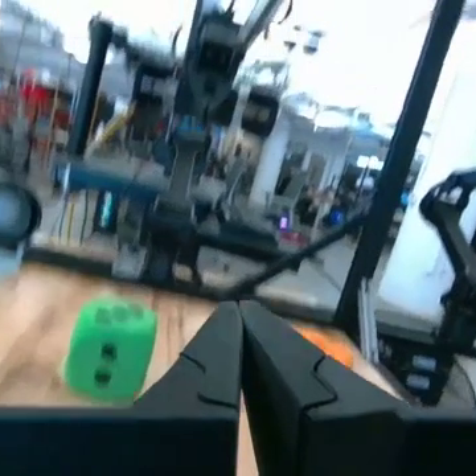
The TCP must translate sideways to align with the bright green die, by 95 millimetres left.
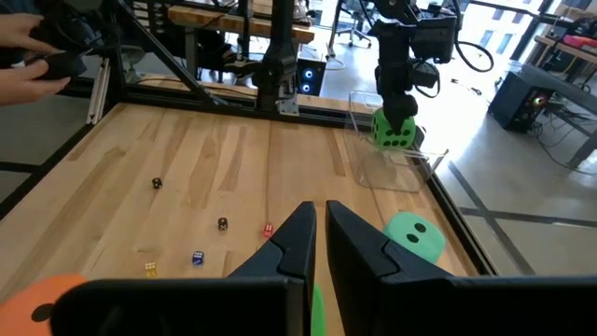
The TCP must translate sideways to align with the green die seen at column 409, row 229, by 149 millimetres right.
